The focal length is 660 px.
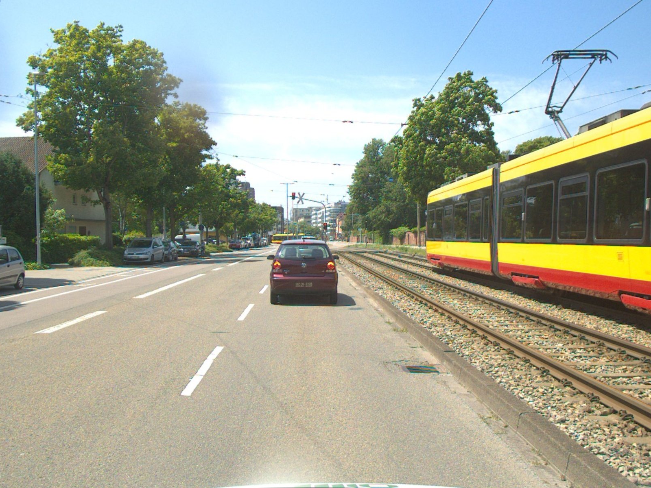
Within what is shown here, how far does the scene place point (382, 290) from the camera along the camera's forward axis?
18.8 meters

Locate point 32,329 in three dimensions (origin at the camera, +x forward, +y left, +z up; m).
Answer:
(11.21, 5.04, -1.40)

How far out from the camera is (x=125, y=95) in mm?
43028

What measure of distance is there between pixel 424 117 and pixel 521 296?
4811cm

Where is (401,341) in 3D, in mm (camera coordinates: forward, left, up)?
(10006, -1155, -1417)

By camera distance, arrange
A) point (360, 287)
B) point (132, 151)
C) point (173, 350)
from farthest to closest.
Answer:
point (132, 151) → point (360, 287) → point (173, 350)

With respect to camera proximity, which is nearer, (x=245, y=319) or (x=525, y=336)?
(x=525, y=336)

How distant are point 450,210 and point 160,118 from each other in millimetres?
35055

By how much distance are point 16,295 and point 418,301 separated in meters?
13.8

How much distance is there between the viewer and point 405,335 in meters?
10.8

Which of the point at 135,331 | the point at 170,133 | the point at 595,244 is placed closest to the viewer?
the point at 135,331

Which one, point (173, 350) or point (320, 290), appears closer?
point (173, 350)

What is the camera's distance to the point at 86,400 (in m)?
6.21

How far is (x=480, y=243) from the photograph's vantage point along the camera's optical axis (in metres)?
20.4

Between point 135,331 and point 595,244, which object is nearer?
point 135,331

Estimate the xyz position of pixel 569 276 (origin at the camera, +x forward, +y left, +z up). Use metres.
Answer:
(13.57, -5.00, -0.64)

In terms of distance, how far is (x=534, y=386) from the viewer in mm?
6738

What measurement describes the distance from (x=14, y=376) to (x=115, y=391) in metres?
1.50

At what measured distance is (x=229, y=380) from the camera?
7164 mm

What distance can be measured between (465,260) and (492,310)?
819 cm

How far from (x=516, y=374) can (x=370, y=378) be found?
165cm

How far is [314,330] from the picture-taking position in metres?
11.1

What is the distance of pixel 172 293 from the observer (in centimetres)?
1812
